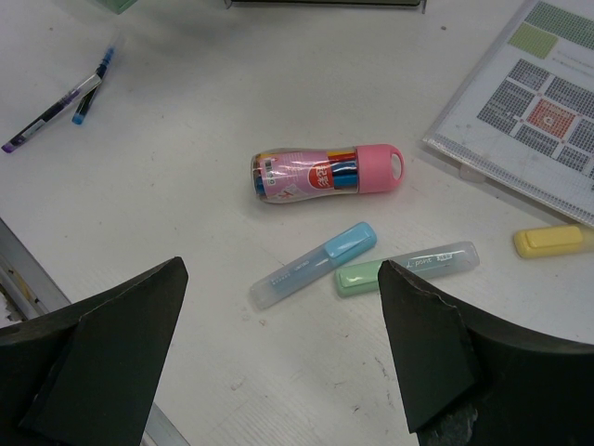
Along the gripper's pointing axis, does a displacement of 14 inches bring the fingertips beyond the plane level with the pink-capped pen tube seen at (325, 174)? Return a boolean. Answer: True
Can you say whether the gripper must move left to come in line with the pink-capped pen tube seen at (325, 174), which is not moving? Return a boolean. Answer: False
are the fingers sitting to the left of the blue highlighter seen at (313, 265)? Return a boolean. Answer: True
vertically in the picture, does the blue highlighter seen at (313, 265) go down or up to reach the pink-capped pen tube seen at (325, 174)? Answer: up
